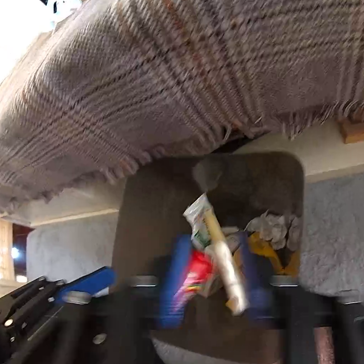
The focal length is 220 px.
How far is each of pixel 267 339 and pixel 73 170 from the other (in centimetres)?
26.0

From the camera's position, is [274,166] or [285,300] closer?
[285,300]

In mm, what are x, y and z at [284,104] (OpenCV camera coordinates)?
(73, -57, 142)

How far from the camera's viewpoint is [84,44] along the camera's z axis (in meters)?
0.096

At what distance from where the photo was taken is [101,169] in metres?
0.240

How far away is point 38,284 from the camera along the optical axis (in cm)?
15.8

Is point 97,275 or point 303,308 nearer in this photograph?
point 303,308

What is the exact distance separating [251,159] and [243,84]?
8.3 cm

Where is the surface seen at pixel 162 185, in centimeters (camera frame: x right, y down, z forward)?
(-2.0, 0.4, 23.0)

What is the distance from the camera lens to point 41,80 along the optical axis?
11.5 centimetres

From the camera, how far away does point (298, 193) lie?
6.55 inches

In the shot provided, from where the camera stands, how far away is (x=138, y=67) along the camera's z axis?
114 mm

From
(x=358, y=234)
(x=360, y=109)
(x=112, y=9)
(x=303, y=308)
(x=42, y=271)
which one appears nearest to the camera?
(x=303, y=308)

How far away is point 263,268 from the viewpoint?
8.6 centimetres

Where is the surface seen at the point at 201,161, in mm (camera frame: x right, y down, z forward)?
(19, -21, 217)

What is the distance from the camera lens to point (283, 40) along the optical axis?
0.091 metres

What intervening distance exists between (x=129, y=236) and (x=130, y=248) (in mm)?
13

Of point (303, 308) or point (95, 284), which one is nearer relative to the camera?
point (303, 308)

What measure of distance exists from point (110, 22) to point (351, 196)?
0.421m

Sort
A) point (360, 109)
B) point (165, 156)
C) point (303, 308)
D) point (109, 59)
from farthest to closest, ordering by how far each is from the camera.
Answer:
point (165, 156)
point (360, 109)
point (109, 59)
point (303, 308)

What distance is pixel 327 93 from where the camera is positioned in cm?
12.3

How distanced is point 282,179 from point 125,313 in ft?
0.528

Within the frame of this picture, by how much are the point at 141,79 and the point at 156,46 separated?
0.088 feet
